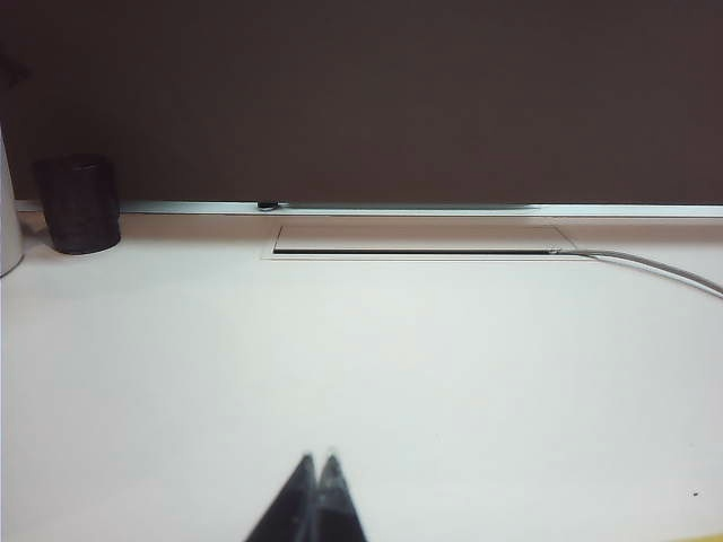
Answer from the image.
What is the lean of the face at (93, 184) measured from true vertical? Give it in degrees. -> About 4°
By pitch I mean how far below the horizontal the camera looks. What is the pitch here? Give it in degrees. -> About 25°
